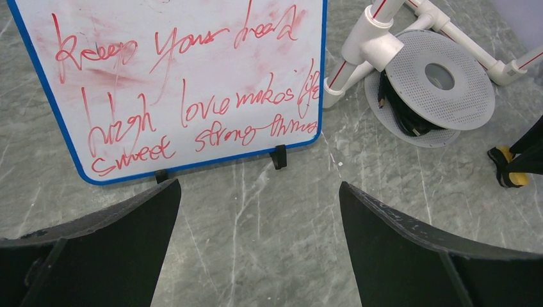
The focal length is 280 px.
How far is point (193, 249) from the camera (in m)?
0.326
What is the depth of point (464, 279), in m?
0.053
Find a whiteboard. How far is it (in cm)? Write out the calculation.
Position in the image: (182, 81)
Opposite edges: (45, 92), (321, 92)
Size in the image = 321 - 45 = 276 px
True size ≈ 29.9 cm
Distance from the camera = focal length * true size / size in the image = 280 * 29.9 / 276 = 30.3 cm
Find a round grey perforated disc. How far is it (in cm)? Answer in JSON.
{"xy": [440, 81], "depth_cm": 44.7}
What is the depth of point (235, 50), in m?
0.303
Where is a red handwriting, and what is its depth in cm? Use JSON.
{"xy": [123, 50], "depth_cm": 26.7}
